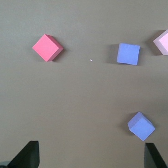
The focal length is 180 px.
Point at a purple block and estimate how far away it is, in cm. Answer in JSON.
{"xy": [141, 126], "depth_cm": 57.5}
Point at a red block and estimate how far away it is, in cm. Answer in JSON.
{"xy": [47, 48], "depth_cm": 54.7}
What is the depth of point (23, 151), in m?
0.13
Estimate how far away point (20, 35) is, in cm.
59.7
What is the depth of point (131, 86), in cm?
62.4
